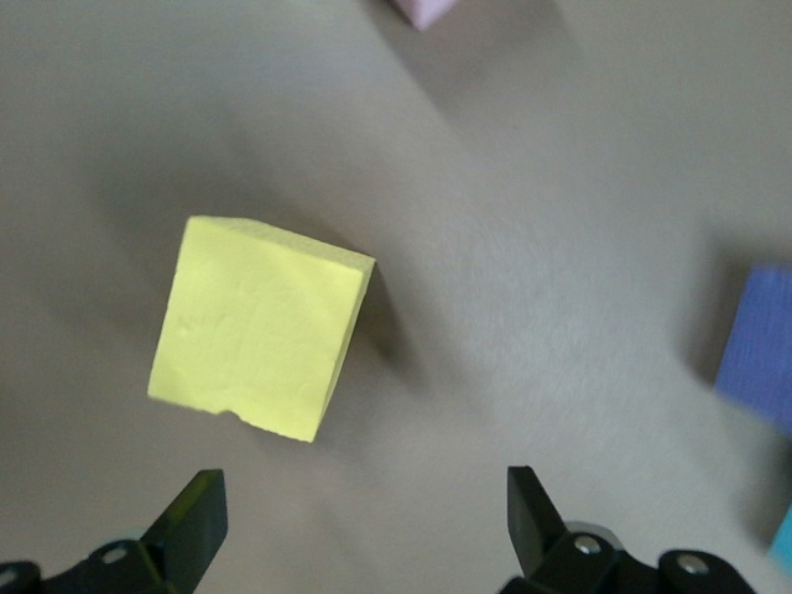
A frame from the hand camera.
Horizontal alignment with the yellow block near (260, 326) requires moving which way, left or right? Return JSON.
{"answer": "left"}
